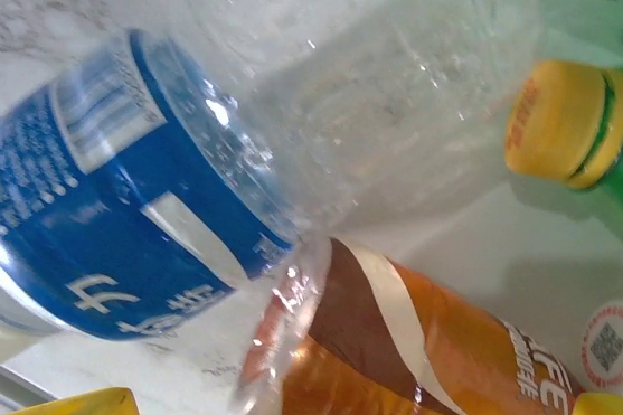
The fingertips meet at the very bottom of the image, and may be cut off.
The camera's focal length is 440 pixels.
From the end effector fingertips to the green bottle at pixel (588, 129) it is 3 inches.
